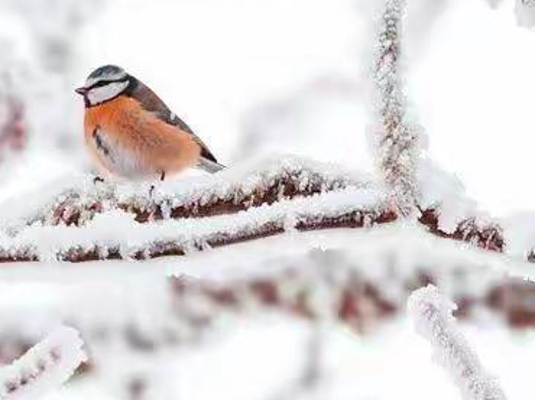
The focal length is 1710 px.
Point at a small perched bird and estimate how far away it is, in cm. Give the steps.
Location: (136, 129)
Edges: (77, 88), (211, 172)
Size in the image = sqrt((211 - 77)^2 + (172 - 88)^2) = 158 px
Actual size ≈ 10.3 cm
Distance = focal length * actual size / size in the image = 1710 * 10.3 / 158 = 111.5 cm
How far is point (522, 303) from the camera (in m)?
0.678
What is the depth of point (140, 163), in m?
1.099
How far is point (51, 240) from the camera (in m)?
0.644
